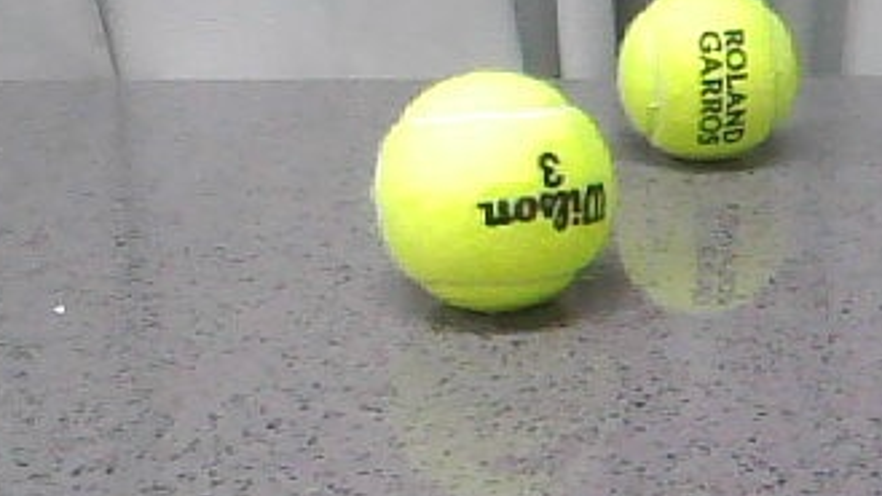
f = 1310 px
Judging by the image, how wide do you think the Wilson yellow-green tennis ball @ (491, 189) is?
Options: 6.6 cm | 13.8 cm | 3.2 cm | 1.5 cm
6.6 cm
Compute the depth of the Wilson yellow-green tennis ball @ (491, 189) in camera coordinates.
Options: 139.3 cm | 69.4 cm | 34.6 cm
34.6 cm
